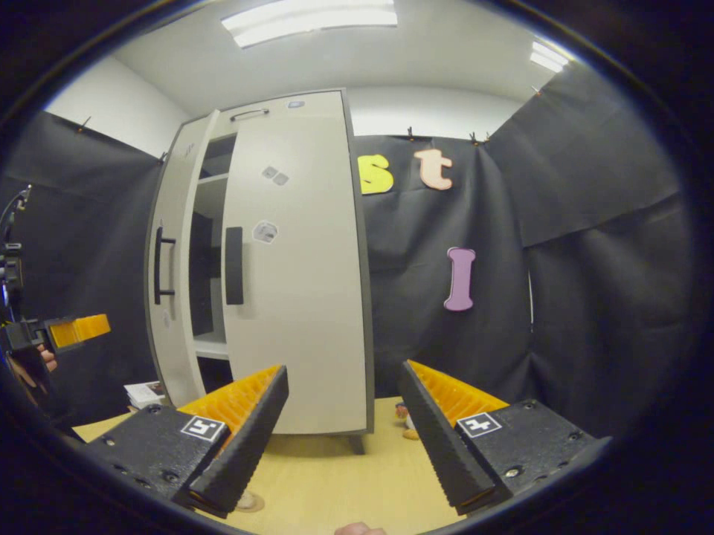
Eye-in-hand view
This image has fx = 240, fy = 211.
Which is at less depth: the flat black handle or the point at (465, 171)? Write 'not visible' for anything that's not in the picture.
The flat black handle
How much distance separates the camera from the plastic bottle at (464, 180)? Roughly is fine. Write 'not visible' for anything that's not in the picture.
not visible
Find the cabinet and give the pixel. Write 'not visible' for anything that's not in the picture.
(277, 260)
